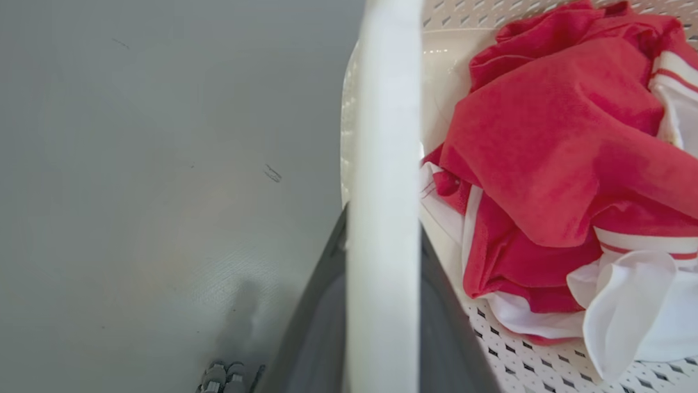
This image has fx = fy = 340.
Work out how far the surface at (480,138) is from the camera's viewpoint. Report lengths in inches.
6.5

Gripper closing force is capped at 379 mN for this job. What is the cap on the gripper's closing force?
379 mN

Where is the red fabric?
The red fabric is in the white basket.

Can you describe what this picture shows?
A close view from a gripper camera shows a white perforated basket holding red and white fabric items, with a plain grey surface to the left.

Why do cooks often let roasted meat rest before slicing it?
Resting helps the meat hold on to more of its juices when it is cut.

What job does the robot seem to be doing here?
It seems to be handling a laundry basket with clothes in it.

